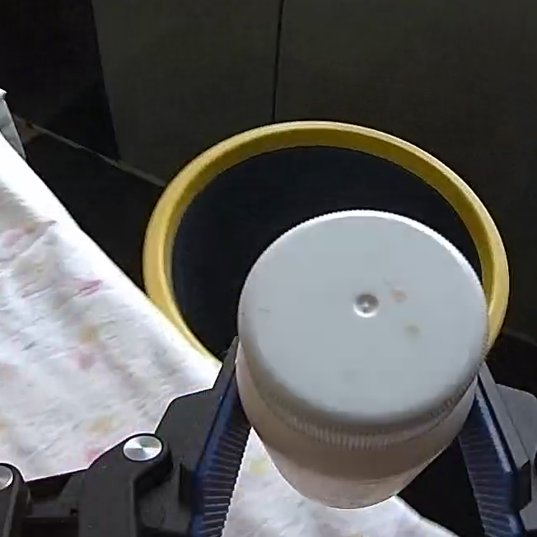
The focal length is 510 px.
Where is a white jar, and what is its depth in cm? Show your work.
Pixel: (361, 326)
Edges: (237, 352), (479, 365)
Span in pixels = sqrt((479 - 237)**2 + (365 - 352)**2) = 242 px
Real span ~ 3.8 cm
Depth = focal length * real span / span in pixels = 510 * 3.8 / 242 = 8.0 cm
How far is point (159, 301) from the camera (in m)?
0.272
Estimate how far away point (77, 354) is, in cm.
19.9
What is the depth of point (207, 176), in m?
0.347
